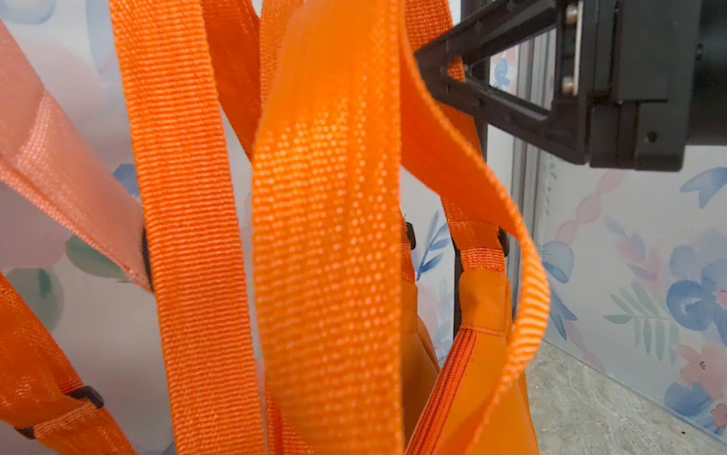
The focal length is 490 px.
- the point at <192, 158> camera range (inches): 6
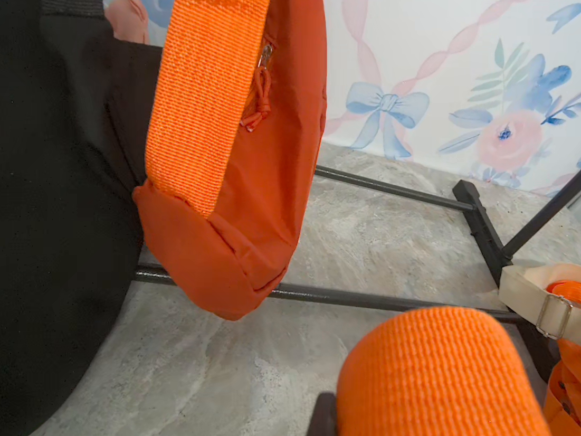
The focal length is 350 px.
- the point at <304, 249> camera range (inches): 16
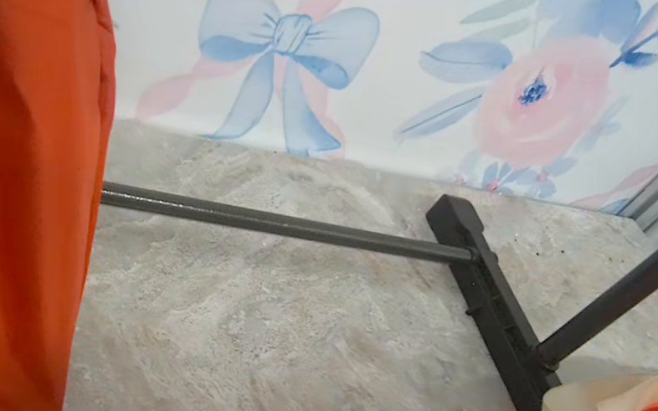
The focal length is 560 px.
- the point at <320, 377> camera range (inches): 13
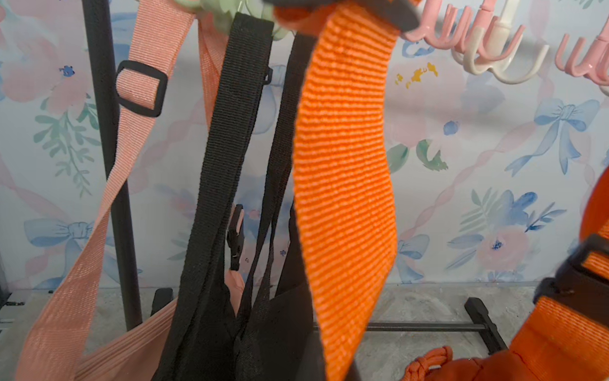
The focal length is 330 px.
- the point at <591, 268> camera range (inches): 5
